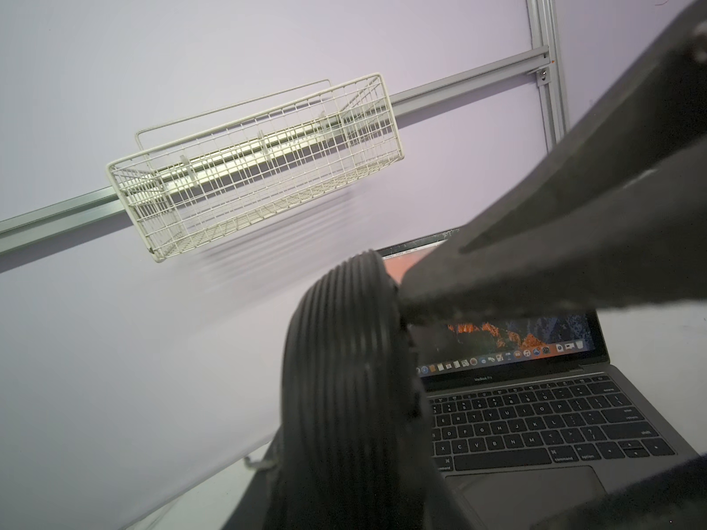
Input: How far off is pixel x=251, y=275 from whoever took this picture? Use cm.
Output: 45.2cm or so.
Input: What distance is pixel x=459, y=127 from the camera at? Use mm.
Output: About 533mm from the camera.
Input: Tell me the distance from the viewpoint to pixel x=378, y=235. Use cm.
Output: It's 51.3cm away.
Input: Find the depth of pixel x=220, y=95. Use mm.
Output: About 389mm from the camera.
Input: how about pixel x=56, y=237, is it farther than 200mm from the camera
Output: Yep
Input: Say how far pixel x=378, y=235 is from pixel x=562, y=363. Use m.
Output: It's about 0.310m.
